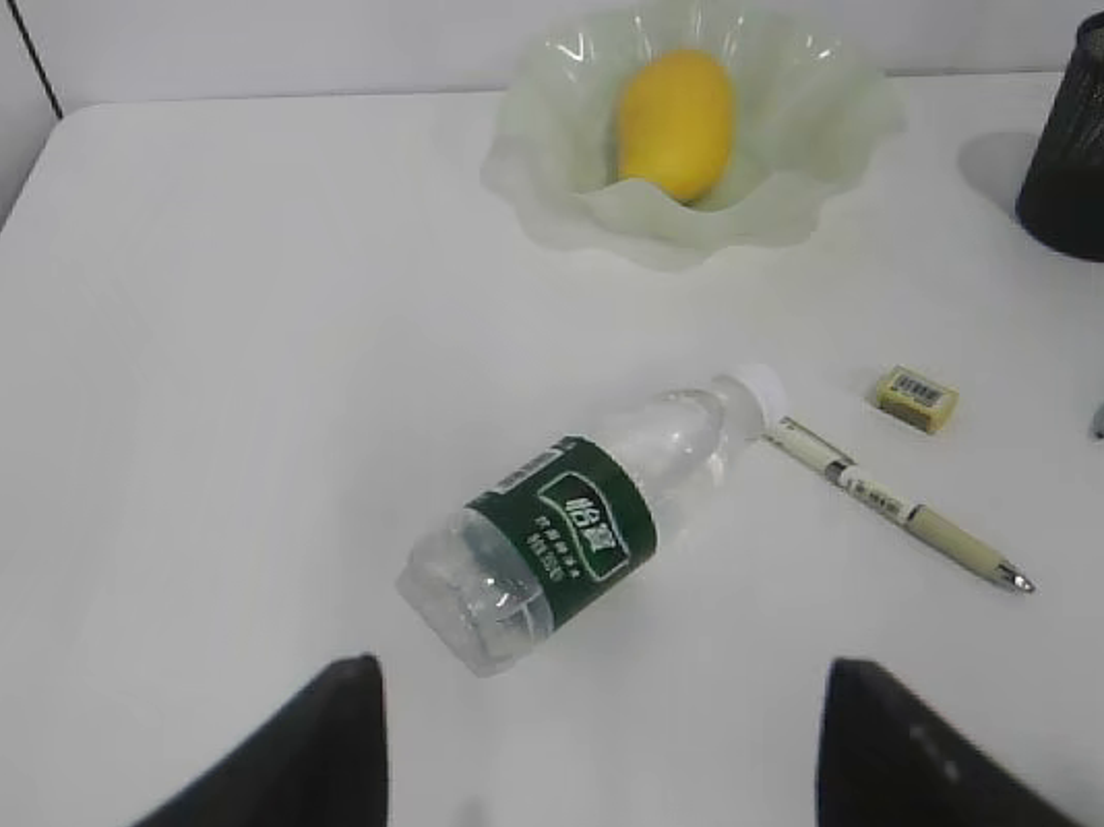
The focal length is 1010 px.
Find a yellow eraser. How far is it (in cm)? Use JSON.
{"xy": [912, 397], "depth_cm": 46.6}
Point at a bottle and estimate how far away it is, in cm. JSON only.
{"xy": [571, 522], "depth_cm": 36.9}
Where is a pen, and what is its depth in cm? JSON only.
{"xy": [788, 435], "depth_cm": 46.0}
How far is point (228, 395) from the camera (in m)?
0.486
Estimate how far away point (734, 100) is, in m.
0.612
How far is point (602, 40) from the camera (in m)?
0.602
